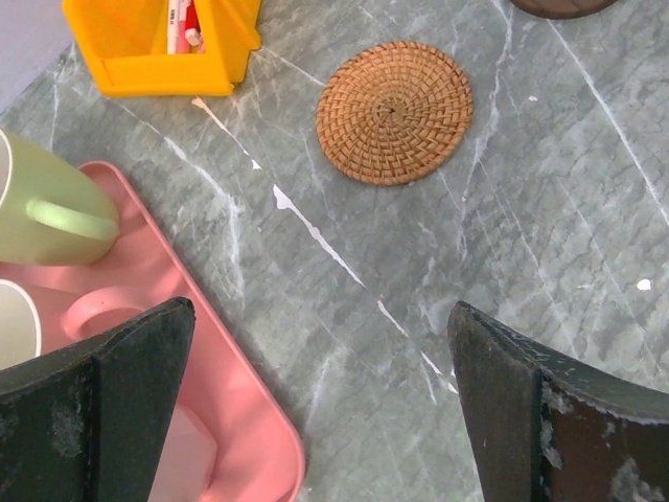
The side of the gripper that the pale green cup seen at (6, 206) is on is the left.
The woven coaster seen at (394, 110) lies to the gripper's right.
In the gripper's forward direction, the gap from the tips to the woven coaster seen at (394, 110) measures 7.4 inches.
The yellow bin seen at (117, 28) sits 13.0 inches from the gripper's fingertips.
The left/right displacement of the pink tray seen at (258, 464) relative to the tool tip is 1.7 inches to the left.
